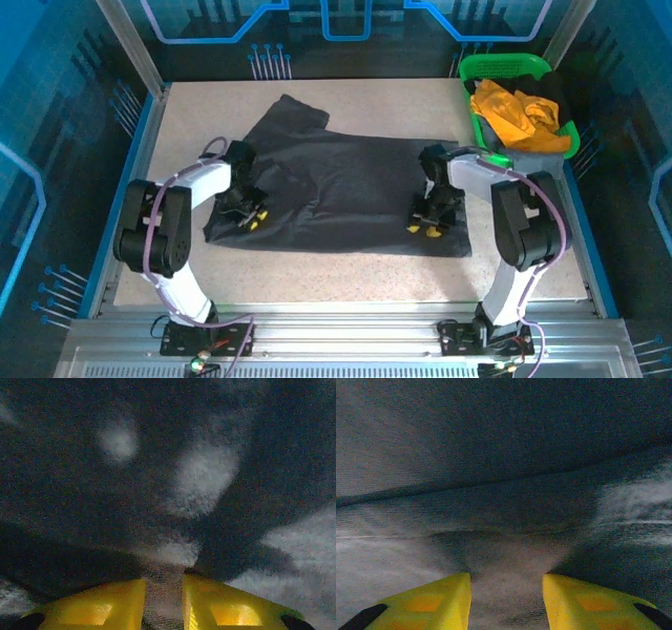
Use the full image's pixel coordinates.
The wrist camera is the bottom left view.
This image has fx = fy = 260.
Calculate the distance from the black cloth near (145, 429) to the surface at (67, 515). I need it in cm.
3.2
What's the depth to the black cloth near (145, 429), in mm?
62
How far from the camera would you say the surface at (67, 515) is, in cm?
7.2
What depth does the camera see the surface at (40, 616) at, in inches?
2.5
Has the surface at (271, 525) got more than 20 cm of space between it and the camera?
no
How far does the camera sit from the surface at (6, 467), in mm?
62
